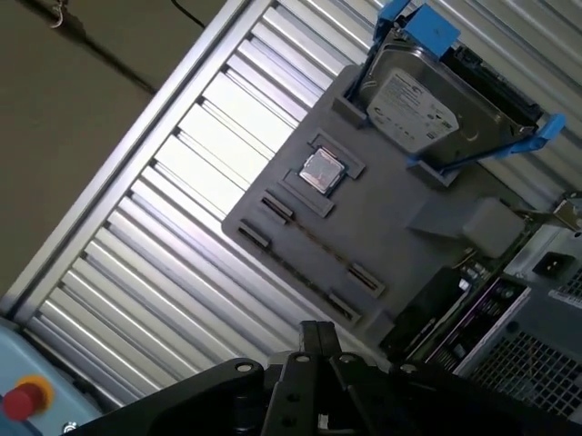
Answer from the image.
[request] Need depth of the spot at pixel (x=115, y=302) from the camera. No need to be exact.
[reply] It's 37 cm away.
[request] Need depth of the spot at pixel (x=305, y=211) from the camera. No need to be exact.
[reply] It's 35 cm away.
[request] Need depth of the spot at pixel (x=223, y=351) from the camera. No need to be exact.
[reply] It's 36 cm away.
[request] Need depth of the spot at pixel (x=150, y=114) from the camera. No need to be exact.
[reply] It's 35 cm away.
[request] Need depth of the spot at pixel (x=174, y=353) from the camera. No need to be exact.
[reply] It's 37 cm away.
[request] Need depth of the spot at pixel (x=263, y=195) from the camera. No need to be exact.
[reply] It's 33 cm away.
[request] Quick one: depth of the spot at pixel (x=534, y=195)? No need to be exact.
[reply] About 35 cm from the camera.
